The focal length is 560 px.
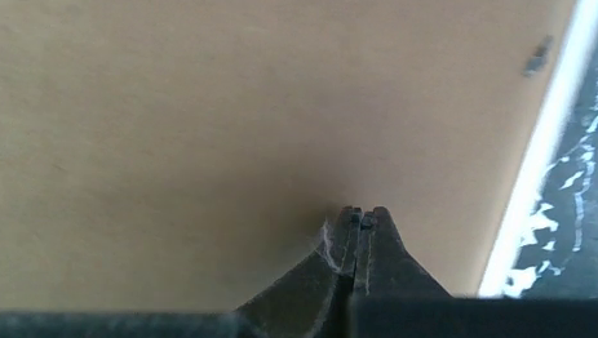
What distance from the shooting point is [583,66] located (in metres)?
0.234

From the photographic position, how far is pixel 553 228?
264mm

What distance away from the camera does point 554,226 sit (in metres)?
0.263

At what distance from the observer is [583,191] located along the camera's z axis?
0.253 m

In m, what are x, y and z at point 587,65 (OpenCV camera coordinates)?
(0.129, -0.047, 0.233)

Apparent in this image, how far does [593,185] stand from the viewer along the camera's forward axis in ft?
0.822

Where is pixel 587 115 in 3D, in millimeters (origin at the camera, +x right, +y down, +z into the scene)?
(133, -25, 241)

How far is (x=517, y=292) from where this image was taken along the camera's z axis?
11.06 inches

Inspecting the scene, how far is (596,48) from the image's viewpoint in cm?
23.0

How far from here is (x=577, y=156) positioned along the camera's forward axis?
0.249m

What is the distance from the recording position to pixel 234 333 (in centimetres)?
3.8

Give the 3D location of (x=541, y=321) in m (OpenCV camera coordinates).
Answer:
(0.014, 0.009, 0.032)
